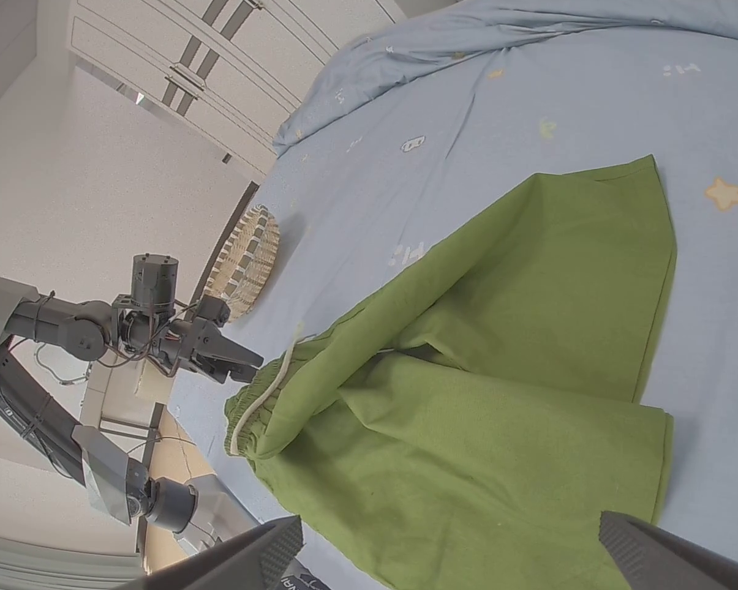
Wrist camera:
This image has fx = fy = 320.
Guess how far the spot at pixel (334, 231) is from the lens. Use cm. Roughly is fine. Approx. 55 cm.
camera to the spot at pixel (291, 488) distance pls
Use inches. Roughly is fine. Approx. 12 in.
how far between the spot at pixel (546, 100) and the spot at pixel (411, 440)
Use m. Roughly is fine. Approx. 0.45 m.
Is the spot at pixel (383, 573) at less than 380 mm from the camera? Yes.
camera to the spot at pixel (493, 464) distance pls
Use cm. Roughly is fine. Approx. 16 cm.
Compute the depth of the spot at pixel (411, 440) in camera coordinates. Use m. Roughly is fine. Approx. 0.22 m.
